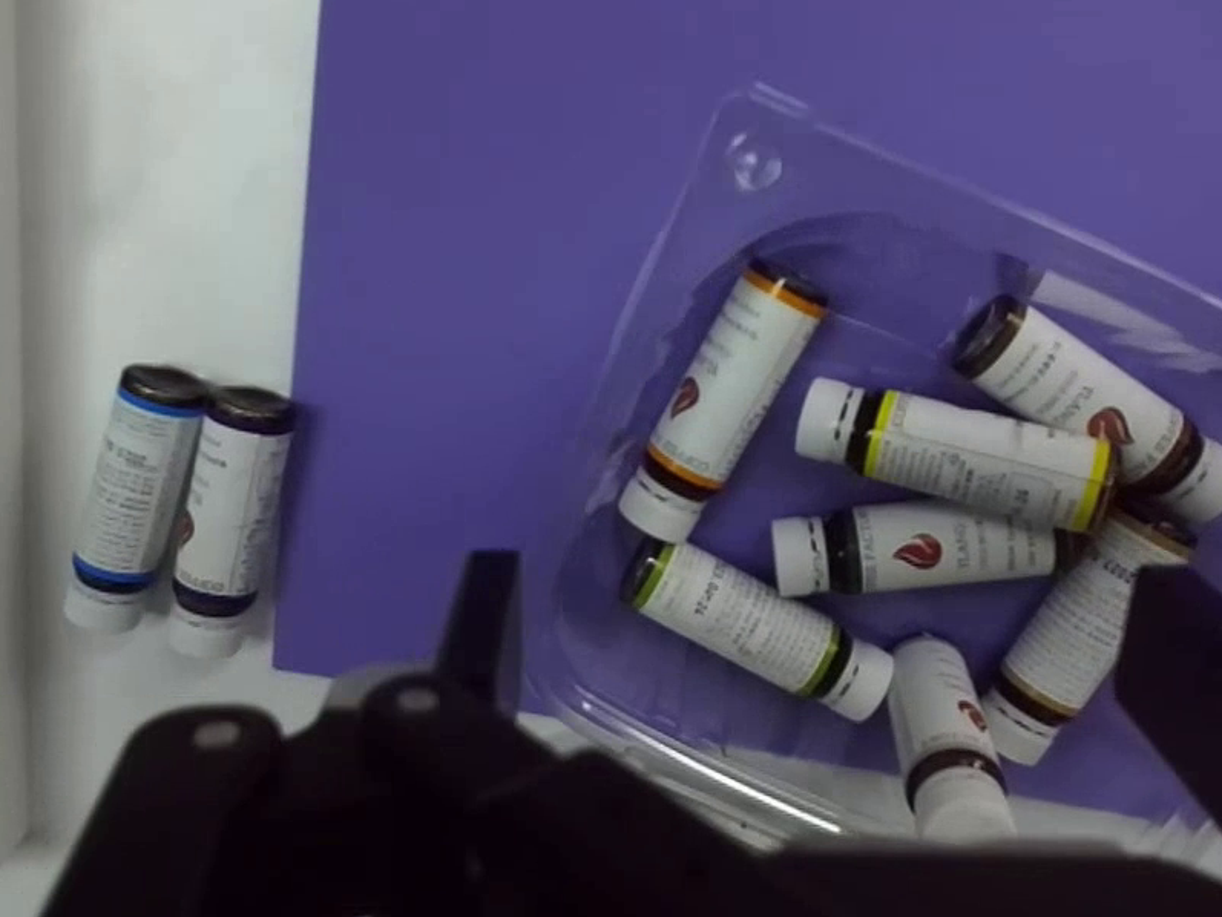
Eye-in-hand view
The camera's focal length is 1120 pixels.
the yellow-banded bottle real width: 2.3 centimetres
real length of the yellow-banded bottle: 7.8 centimetres
